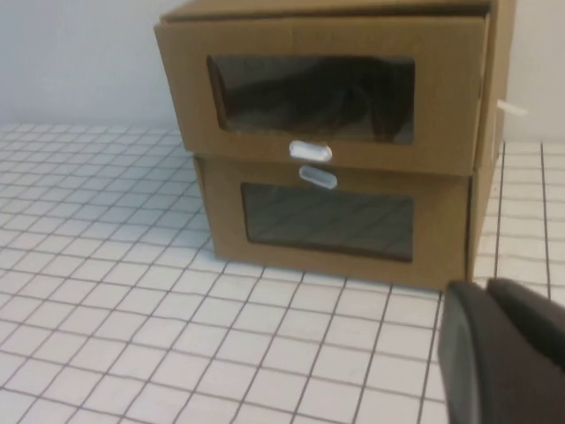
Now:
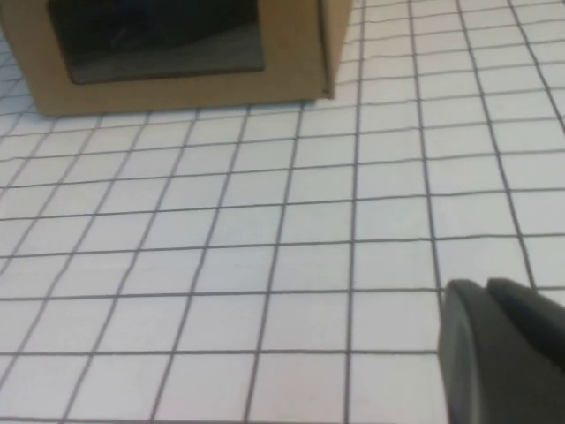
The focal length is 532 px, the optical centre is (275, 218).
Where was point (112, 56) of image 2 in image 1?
[286, 225]
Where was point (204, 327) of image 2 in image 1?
out of view
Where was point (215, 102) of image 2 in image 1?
[362, 274]
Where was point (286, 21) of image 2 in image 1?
[438, 229]
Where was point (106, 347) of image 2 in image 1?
out of view
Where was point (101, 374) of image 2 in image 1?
out of view
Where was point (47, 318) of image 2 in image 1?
out of view
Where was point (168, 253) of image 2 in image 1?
out of view
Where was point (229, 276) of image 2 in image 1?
out of view
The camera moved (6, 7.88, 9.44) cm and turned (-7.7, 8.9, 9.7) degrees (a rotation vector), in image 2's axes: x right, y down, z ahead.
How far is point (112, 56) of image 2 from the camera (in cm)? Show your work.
Match in image 1: (286, 225)
Lens distortion: small
Corrected for the turn = (286, 225) rotated by (7.7, -8.9, -9.7) degrees = (198, 158)
Parallax in y = 158 - 56 = 102 px
Pixels from centre = 158 - 218 = -60 px
Depth = (focal length · move down - pixels from centre · move ahead) / parallax = (532 · 7.88 - (-60) · 9.44) / 102 = (4192.16 - (-566.4)) / 102 = 4758.56 / 102 = 46.7 cm
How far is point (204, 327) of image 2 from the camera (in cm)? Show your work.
Match in image 1: out of view, so can't triangulate
Depth by eye ≈ 30.2 cm
